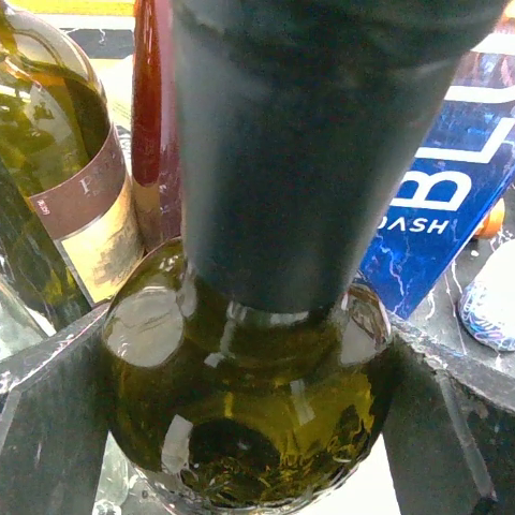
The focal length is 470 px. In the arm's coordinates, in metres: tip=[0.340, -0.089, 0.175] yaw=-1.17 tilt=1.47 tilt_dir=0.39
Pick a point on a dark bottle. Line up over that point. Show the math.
Dark bottle: at (155, 142)
Going straight down, the gripper lands at: (234, 437)
Error right in the picture ≈ -0.035 m
Error up in the picture ≈ 0.067 m
Picture right, in the arm's axes = (cos(yaw), sin(yaw)) = (cos(-1.17), sin(-1.17)) = (0.390, -0.921)
Picture up, in the arm's axes = (-sin(yaw), cos(yaw)) = (0.921, 0.390)
Move = error right * picture right + error up * picture up = -0.035 * (0.390, -0.921) + 0.067 * (0.921, 0.390) = (0.048, 0.058) m
New position = tip + move = (0.340, -0.089) + (0.048, 0.058) = (0.388, -0.031) m
Length of the move = sqrt(0.048^2 + 0.058^2) = 0.075 m
Lined up before moving (within 0.02 m)? 0.075 >= 0.02, so no
